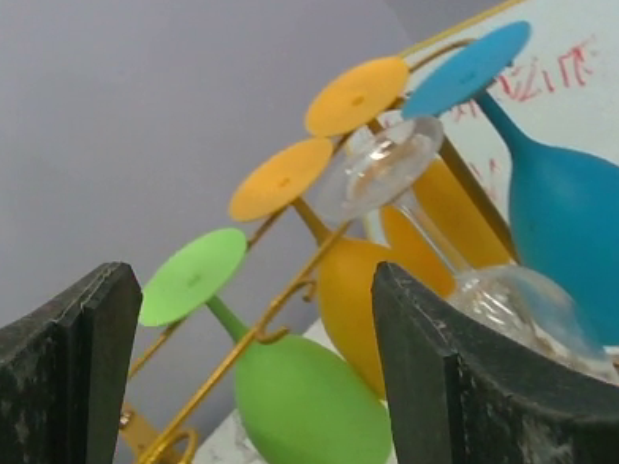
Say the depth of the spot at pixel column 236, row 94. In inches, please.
32.8 inches
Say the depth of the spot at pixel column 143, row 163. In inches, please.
31.0 inches
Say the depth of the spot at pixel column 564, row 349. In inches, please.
12.1 inches
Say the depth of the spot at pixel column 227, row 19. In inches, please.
32.0 inches
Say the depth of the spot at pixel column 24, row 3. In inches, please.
27.5 inches
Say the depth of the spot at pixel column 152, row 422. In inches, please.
32.9 inches
